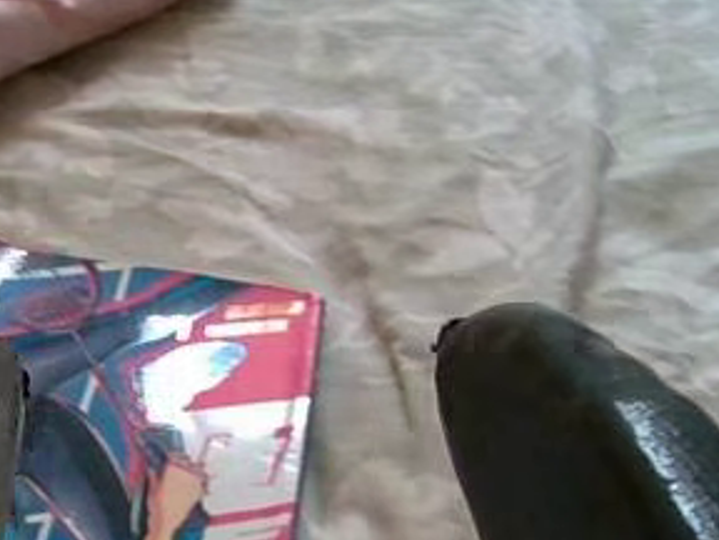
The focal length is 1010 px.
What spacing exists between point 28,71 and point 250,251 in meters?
0.162

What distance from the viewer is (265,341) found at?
0.341 metres

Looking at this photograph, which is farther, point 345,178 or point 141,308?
point 345,178

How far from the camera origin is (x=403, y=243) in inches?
16.12

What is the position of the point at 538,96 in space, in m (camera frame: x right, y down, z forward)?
(0.083, -0.081, 0.507)

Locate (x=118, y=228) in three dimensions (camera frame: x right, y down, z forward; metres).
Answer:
(-0.096, -0.017, 0.393)

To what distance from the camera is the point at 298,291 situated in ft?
1.195

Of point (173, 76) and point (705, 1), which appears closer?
point (173, 76)

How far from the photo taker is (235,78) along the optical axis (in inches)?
19.31

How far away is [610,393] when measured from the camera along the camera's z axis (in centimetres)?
7.7

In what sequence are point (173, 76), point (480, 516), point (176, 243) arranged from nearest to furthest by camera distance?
1. point (480, 516)
2. point (176, 243)
3. point (173, 76)

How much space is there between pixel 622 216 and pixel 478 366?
35.9cm

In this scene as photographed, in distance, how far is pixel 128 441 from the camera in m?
0.298

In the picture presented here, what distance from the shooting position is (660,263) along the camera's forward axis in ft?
1.375

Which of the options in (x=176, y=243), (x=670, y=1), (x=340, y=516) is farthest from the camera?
(x=670, y=1)

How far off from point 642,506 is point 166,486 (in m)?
0.238

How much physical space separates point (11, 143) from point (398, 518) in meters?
0.243

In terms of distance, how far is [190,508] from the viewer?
28.3 cm

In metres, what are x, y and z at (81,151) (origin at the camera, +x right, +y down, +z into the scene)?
(-0.121, -0.052, 0.429)

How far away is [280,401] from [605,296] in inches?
5.70

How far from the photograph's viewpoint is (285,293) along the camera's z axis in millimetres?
361

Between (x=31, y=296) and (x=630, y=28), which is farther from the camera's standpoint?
(x=630, y=28)

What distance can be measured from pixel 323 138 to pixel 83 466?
0.218 metres
